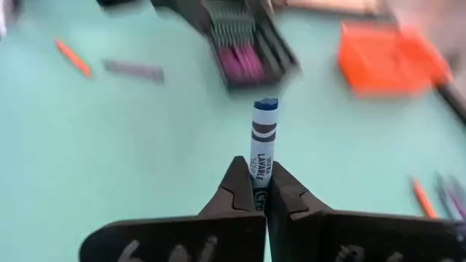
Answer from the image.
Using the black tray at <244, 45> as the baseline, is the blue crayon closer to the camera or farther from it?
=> closer
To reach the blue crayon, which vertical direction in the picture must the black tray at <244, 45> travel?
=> down
